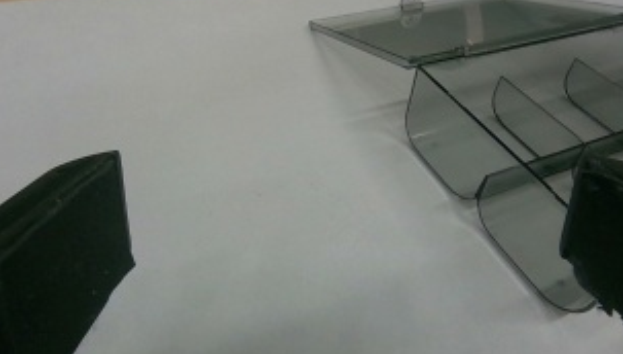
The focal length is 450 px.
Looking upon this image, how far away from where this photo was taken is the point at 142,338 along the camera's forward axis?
0.520 feet

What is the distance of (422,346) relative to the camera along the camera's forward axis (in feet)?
0.543

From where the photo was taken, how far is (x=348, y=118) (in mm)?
251

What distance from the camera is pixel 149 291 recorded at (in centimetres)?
17.1

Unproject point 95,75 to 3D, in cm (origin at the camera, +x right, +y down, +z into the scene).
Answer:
(-13.0, -6.1, 26.1)

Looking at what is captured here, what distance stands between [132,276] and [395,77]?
0.634 ft

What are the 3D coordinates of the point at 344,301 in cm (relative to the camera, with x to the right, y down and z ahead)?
(1.3, 4.8, 17.5)

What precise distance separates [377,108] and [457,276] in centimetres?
11.1

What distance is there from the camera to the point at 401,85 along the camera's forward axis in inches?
10.89

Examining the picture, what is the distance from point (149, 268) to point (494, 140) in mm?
147

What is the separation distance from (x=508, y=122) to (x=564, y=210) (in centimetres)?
10.9

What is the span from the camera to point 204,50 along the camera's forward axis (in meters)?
0.287

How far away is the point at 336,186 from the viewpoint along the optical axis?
21.6 cm

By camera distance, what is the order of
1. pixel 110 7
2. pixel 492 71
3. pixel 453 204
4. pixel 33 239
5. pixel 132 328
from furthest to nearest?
pixel 110 7, pixel 492 71, pixel 453 204, pixel 132 328, pixel 33 239

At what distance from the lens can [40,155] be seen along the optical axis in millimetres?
213

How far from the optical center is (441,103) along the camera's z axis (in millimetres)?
204

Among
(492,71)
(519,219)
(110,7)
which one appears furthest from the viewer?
(110,7)

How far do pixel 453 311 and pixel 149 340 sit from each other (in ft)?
0.372

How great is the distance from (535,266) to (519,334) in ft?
0.107

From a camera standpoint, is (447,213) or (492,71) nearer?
(447,213)

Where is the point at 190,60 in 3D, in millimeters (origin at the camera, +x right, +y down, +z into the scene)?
(-77, -74, 278)

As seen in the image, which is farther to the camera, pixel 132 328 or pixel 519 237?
pixel 519 237
